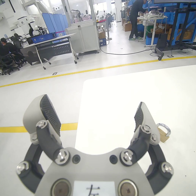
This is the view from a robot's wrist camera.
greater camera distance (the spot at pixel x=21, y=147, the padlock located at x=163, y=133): the spot at pixel x=21, y=147
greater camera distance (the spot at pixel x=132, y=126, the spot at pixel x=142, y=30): the spot at pixel x=142, y=30
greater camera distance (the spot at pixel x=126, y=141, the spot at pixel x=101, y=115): the spot at pixel x=101, y=115
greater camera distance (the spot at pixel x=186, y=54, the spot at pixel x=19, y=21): the spot at pixel x=19, y=21
